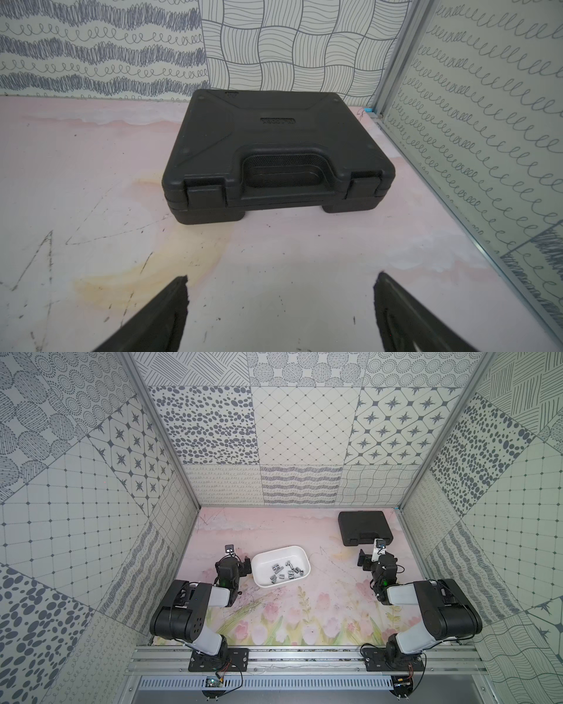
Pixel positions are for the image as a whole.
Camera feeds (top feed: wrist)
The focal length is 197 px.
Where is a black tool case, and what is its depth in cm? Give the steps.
Location: (273, 136)
Opposite edges: (168, 159), (375, 142)
Size in the image = sqrt((375 - 168)**2 + (159 - 142)**2) = 208 px
True size ~ 22.4 cm
Depth = focal length * true size / size in the image = 197 * 22.4 / 208 = 21.2 cm
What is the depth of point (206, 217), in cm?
19.8
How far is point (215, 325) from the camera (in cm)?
15.3
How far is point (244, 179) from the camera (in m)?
0.19
